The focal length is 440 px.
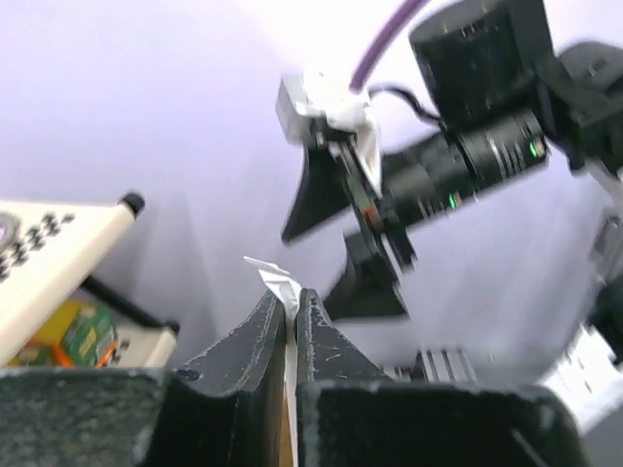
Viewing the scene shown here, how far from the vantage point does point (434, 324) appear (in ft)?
2.667

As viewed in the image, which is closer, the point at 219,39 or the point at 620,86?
the point at 620,86

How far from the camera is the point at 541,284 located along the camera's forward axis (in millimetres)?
768

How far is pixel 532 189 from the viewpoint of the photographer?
67.2cm

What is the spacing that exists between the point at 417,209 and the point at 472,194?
3.8 cm

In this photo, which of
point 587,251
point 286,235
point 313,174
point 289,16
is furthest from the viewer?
point 587,251

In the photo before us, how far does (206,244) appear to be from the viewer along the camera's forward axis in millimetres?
709

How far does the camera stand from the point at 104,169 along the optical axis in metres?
0.640

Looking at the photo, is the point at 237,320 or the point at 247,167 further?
the point at 237,320

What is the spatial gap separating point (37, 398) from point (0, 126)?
722 millimetres

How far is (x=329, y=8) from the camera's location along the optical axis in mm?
545

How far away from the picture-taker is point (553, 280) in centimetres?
76.4

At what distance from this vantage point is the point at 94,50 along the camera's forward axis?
22.01 inches

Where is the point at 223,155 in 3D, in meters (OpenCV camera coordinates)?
(-0.128, -0.113, 0.632)

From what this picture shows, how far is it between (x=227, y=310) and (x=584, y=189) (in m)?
0.622

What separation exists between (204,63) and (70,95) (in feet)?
0.615

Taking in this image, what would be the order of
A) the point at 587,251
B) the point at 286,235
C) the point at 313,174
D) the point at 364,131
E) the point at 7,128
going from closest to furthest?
the point at 364,131
the point at 313,174
the point at 286,235
the point at 7,128
the point at 587,251

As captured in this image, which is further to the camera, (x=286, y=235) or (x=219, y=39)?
(x=219, y=39)

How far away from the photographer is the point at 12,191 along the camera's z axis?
655 mm

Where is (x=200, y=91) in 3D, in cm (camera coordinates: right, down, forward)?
(-14.8, -19.0, 58.7)

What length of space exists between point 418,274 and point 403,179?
494 millimetres

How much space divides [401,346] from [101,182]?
60.1 cm

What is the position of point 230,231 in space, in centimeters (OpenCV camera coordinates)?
(-12.9, -0.2, 69.7)
